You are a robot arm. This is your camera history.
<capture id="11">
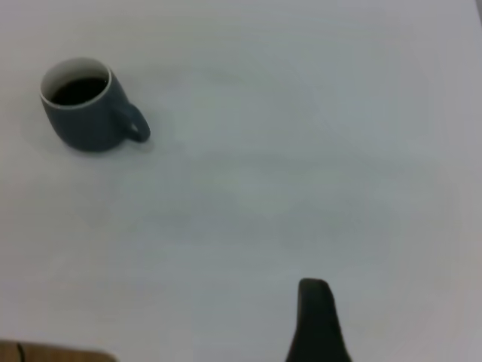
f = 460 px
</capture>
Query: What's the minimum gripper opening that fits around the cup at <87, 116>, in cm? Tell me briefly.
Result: Somewhere near 9.3 cm.
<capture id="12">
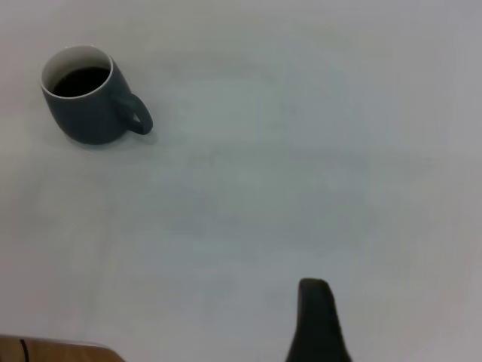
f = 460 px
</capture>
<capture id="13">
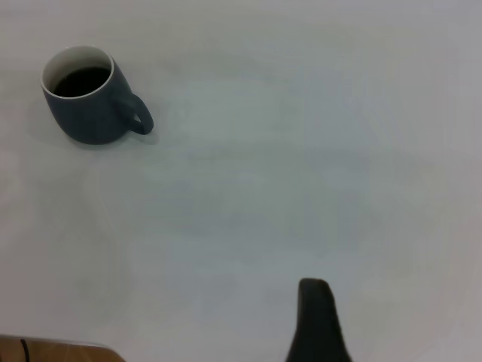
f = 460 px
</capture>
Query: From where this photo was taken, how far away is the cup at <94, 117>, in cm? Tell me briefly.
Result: Somewhere near 51.8 cm.
